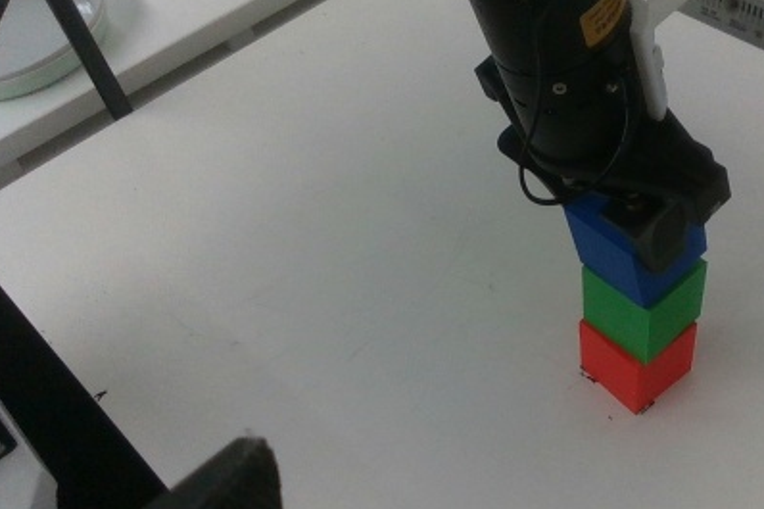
The left/right gap between the gripper fingers and the green cube measures 70 mm right.
Along the gripper's pointing direction, the green cube lies ahead of the fingertips by 325 mm.
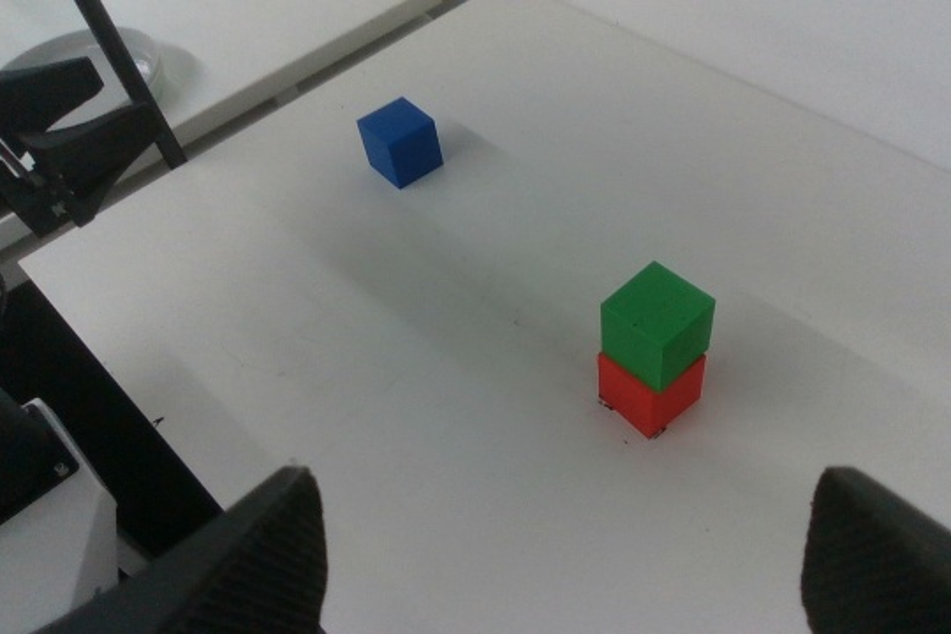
The left/right gap between the gripper fingers and the green cube seen at 656,316 measures 70 mm right.
Along the gripper's pointing direction, the red cube seen at 645,405 lies ahead of the fingertips by 358 mm.
